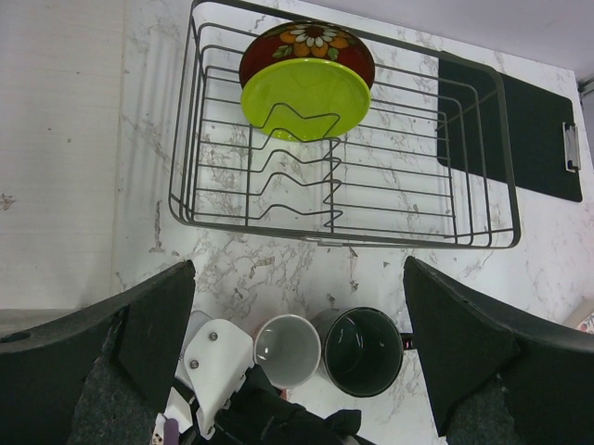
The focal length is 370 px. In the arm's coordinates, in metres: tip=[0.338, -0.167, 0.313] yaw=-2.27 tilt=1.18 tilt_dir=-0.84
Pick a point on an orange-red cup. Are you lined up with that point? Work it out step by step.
Orange-red cup: pixel (289, 349)
Spot straight below the gripper: (219, 306)
Error right in the image ≈ 0.074 m
Error up in the image ≈ -0.048 m
Image right, in the arm's axes = (cos(yaw), sin(yaw)) = (cos(-2.27), sin(-2.27)) = (-0.644, -0.765)
Image up, in the arm's axes = (-sin(yaw), cos(yaw)) = (0.765, -0.644)
Move = error right × image right + error up × image up = 0.074 × (-0.644, -0.765) + (-0.048) × (0.765, -0.644) = (-0.084, -0.026) m
Target = tip + move = (0.338, -0.167) + (-0.084, -0.026) = (0.254, -0.193) m
Distance to move = √((-0.084)² + (-0.026)²) = 0.088 m
Lined up (within 0.02 m)? 0.088 ≥ 0.02, so no
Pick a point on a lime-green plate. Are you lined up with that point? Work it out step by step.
Lime-green plate: pixel (306, 97)
Spot straight below the gripper: (219, 306)
Error right in the image ≈ 0.072 m
Error up in the image ≈ 0.224 m
Image right, in the arm's axes = (cos(yaw), sin(yaw)) = (cos(-2.27), sin(-2.27)) = (-0.644, -0.765)
Image up, in the arm's axes = (-sin(yaw), cos(yaw)) = (0.765, -0.644)
Move = error right × image right + error up × image up = 0.072 × (-0.644, -0.765) + 0.224 × (0.765, -0.644) = (0.125, -0.199) m
Target = tip + move = (0.338, -0.167) + (0.125, -0.199) = (0.463, -0.366) m
Distance to move = √(0.125² + (-0.199)²) = 0.235 m
Lined up (within 0.02 m)? 0.235 ≥ 0.02, so no
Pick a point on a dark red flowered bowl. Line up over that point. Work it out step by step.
Dark red flowered bowl: pixel (310, 42)
Spot straight below the gripper: (219, 306)
Error right in the image ≈ 0.060 m
Error up in the image ≈ 0.255 m
Image right, in the arm's axes = (cos(yaw), sin(yaw)) = (cos(-2.27), sin(-2.27)) = (-0.644, -0.765)
Image up, in the arm's axes = (-sin(yaw), cos(yaw)) = (0.765, -0.644)
Move = error right × image right + error up × image up = 0.060 × (-0.644, -0.765) + 0.255 × (0.765, -0.644) = (0.156, -0.210) m
Target = tip + move = (0.338, -0.167) + (0.156, -0.210) = (0.494, -0.377) m
Distance to move = √(0.156² + (-0.210)²) = 0.262 m
Already lined up (within 0.02 m)? 0.262 ≥ 0.02, so no
